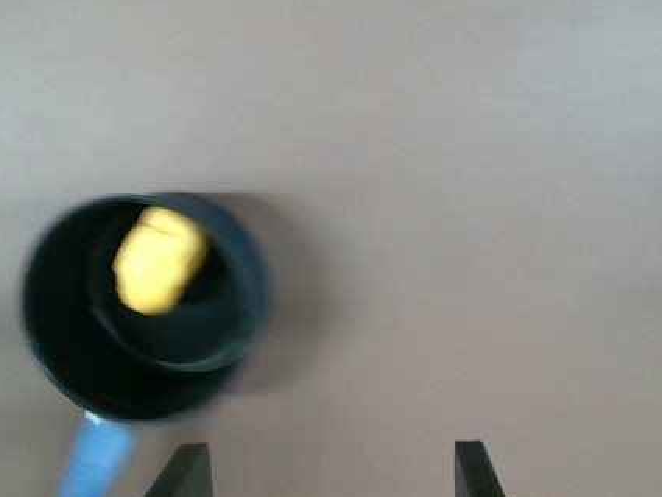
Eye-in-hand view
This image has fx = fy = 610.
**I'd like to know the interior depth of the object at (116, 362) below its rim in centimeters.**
About 7.5 cm

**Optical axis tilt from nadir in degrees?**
About 13°

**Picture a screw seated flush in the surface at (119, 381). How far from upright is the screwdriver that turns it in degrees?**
About 83°

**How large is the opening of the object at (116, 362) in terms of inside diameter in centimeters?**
About 15.5 cm

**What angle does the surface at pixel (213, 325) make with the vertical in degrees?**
About 86°

